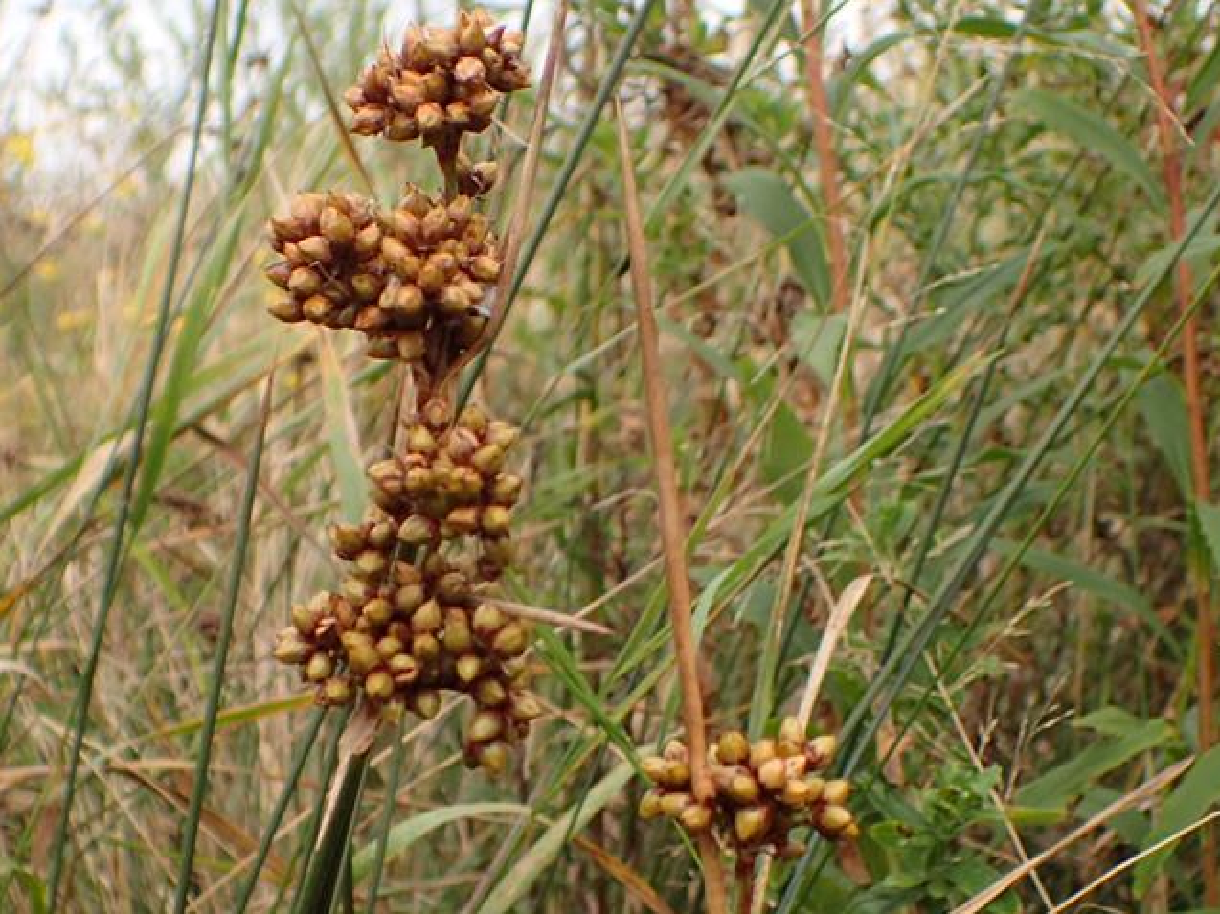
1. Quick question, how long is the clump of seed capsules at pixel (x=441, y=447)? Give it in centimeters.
It's 8.0 cm long.
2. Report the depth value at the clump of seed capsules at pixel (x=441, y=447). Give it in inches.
I'd estimate 12.1 in.
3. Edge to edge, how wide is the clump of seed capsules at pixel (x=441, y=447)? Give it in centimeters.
3.0 cm
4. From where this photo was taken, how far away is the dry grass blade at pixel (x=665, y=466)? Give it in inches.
12.6 in.
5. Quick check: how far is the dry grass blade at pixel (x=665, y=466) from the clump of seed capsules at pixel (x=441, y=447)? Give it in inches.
Somewhere around 1.2 in.
